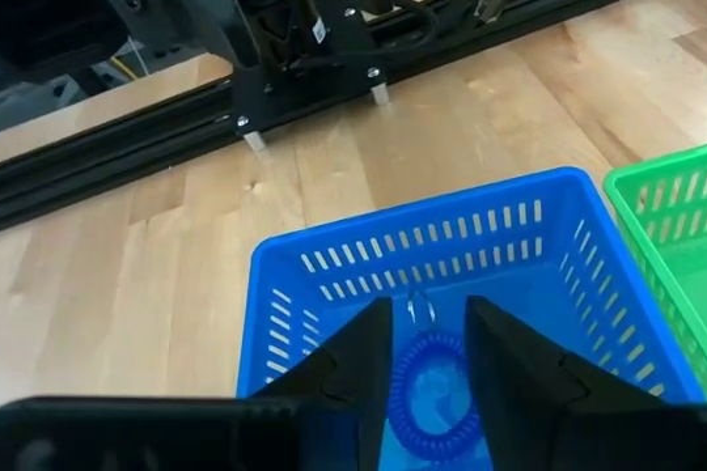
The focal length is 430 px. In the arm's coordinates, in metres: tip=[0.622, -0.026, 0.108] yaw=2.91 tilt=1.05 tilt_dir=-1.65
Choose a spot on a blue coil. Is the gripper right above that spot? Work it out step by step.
Blue coil: at (436, 446)
Going straight down, the gripper lands at: (476, 423)
Gap right in the picture ~ -0.017 m
Gap up in the picture ~ -0.010 m
Picture right, in the arm's axes = (cos(yaw), sin(yaw)) = (cos(2.91), sin(2.91)) = (-0.973, 0.230)
Picture up, in the arm's axes = (-sin(yaw), cos(yaw)) = (-0.230, -0.973)
Move = gap right * picture right + gap up * picture up = -0.017 * (-0.973, 0.230) + (-0.010) * (-0.230, -0.973) = (0.019, 0.006) m
Target = tip + move = (0.622, -0.026) + (0.019, 0.006) = (0.641, -0.020) m
Distance to move = sqrt(0.019**2 + 0.006**2) = 0.01992 m
Lined up (within 0.02 m)? 0.01992 < 0.02, so yes
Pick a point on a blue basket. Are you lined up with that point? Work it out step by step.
Blue basket: at (512, 241)
Going straight down, the gripper lands at: (476, 423)
Gap right in the picture ~ 0.030 m
Gap up in the picture ~ 0.075 m
Picture right, in the arm's axes = (cos(yaw), sin(yaw)) = (cos(2.91), sin(2.91)) = (-0.973, 0.230)
Picture up, in the arm's axes = (-sin(yaw), cos(yaw)) = (-0.230, -0.973)
Move = gap right * picture right + gap up * picture up = 0.030 * (-0.973, 0.230) + 0.075 * (-0.230, -0.973) = (-0.046, -0.066) m
Target = tip + move = (0.622, -0.026) + (-0.046, -0.066) = (0.576, -0.092) m
Distance to move = sqrt((-0.046)**2 + (-0.066)**2) = 0.080 m
Lined up (within 0.02 m)? 0.080 >= 0.02, so no
